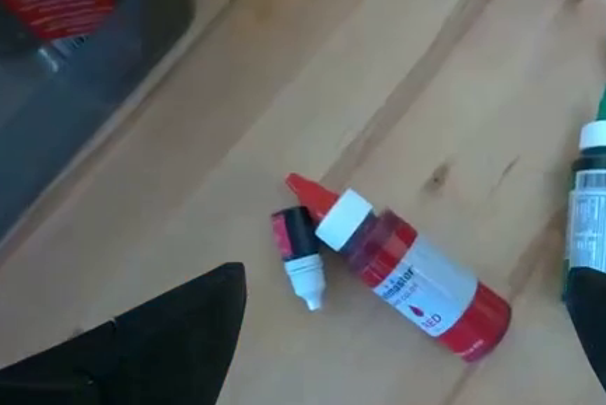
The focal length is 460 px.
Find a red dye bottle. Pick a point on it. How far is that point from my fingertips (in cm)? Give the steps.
Where the fingertips would meet: pixel (410, 283), depth: about 11.0 cm
Red dye bottle: pixel (427, 286), depth: about 19.9 cm
Ahead = object depth - fingertip depth = 19.9 - 11.0 = 8.9 cm
Right of the fingertips: about 1.6 cm
Down from the fingertips: about 1.7 cm
Total distance = sqrt(ahead^2 + right^2 + down^2) = sqrt(8.9^2 + 1.6^2 + 1.7^2) = 9.2 cm
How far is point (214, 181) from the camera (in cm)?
22.3
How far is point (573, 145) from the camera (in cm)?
25.5
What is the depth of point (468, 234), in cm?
24.0
